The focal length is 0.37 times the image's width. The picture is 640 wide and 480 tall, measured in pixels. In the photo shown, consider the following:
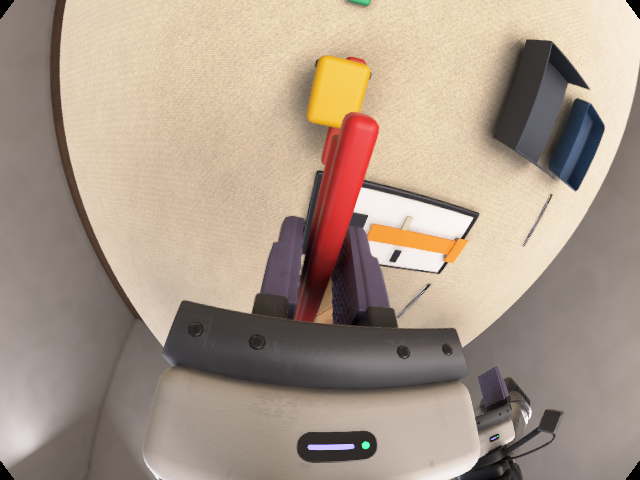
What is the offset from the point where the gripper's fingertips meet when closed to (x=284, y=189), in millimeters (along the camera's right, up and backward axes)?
(-49, 74, -186)

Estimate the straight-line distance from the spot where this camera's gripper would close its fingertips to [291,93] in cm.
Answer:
20.5

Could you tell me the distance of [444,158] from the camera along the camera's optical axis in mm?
279

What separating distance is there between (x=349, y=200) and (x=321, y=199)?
0.015 meters

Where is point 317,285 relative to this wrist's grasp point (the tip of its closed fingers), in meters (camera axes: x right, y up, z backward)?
(-0.001, -0.018, 0.017)

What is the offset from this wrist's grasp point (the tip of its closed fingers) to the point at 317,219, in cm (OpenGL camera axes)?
(-0.1, 1.3, 3.1)

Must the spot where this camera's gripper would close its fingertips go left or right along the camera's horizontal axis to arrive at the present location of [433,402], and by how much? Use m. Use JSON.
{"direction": "right", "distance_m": 0.032}

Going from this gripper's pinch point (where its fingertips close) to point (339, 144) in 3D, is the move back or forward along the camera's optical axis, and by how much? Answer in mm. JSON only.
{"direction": "back", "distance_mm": 58}

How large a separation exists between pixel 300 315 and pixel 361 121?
110 millimetres

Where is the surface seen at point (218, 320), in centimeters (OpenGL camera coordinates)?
(-2.9, -2.3, -5.9)

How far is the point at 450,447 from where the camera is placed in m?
0.038

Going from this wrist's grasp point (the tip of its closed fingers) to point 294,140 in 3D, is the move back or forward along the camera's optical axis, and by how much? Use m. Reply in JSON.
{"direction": "forward", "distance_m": 0.141}

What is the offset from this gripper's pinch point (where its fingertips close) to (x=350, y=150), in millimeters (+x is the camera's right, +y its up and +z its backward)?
(10, 33, 60)

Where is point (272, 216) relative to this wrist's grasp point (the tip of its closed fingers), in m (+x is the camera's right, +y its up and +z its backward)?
(-0.071, 0.040, -0.215)

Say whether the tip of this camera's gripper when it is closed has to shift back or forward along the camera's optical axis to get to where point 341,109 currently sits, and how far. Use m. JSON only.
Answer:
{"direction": "forward", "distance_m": 0.062}

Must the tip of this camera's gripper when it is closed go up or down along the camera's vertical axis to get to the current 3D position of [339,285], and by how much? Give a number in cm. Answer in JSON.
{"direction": "down", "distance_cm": 1.9}

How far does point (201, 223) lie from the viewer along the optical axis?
354 mm

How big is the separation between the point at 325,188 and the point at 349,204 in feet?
0.041

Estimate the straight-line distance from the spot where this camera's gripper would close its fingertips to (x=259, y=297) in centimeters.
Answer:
6.2

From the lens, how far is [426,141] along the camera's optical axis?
26.6 centimetres
